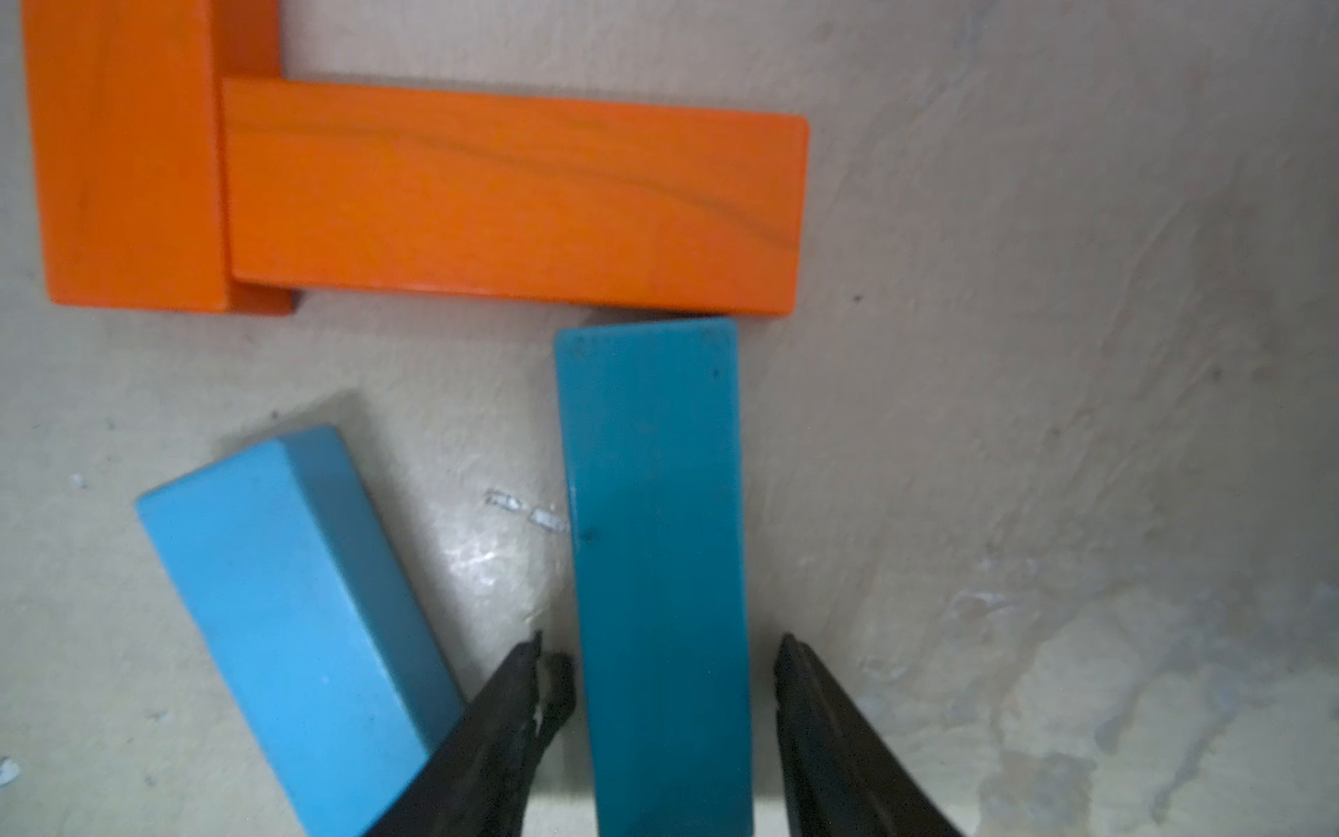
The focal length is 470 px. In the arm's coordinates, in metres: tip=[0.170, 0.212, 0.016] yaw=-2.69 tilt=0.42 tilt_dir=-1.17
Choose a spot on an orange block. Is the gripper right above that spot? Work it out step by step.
Orange block: pixel (508, 196)
Spot straight below the gripper: (665, 683)
Gap right in the image ≈ -0.025 m
Gap up in the image ≈ 0.083 m
Image right, in the arm's axes = (cos(yaw), sin(yaw)) = (cos(-2.69), sin(-2.69)) = (-0.900, -0.436)
Image up, in the arm's axes = (-sin(yaw), cos(yaw)) = (0.436, -0.900)
Move = gap right × image right + gap up × image up = -0.025 × (-0.900, -0.436) + 0.083 × (0.436, -0.900) = (0.059, -0.064) m
Target = tip + move = (0.170, 0.212) + (0.059, -0.064) = (0.229, 0.148) m
Distance to move = √(0.059² + (-0.064)²) = 0.087 m
Lined up (within 0.02 m)? 0.087 ≥ 0.02, so no
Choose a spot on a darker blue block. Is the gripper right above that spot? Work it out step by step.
Darker blue block: pixel (656, 508)
Spot straight below the gripper: (665, 683)
Gap right in the image ≈ -0.002 m
Gap up in the image ≈ 0.038 m
Image right, in the arm's axes = (cos(yaw), sin(yaw)) = (cos(-2.69), sin(-2.69)) = (-0.900, -0.436)
Image up, in the arm's axes = (-sin(yaw), cos(yaw)) = (0.436, -0.900)
Move = gap right × image right + gap up × image up = -0.002 × (-0.900, -0.436) + 0.038 × (0.436, -0.900) = (0.018, -0.033) m
Target = tip + move = (0.170, 0.212) + (0.018, -0.033) = (0.188, 0.179) m
Distance to move = √(0.018² + (-0.033)²) = 0.038 m
Lined up (within 0.02 m)? 0.038 ≥ 0.02, so no
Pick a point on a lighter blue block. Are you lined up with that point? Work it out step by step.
Lighter blue block: pixel (290, 616)
Spot straight below the gripper: (665, 683)
Gap right in the image ≈ -0.065 m
Gap up in the image ≈ 0.018 m
Image right, in the arm's axes = (cos(yaw), sin(yaw)) = (cos(-2.69), sin(-2.69)) = (-0.900, -0.436)
Image up, in the arm's axes = (-sin(yaw), cos(yaw)) = (0.436, -0.900)
Move = gap right × image right + gap up × image up = -0.065 × (-0.900, -0.436) + 0.018 × (0.436, -0.900) = (0.066, 0.012) m
Target = tip + move = (0.170, 0.212) + (0.066, 0.012) = (0.236, 0.224) m
Distance to move = √(0.066² + 0.012²) = 0.067 m
Lined up (within 0.02 m)? 0.067 ≥ 0.02, so no
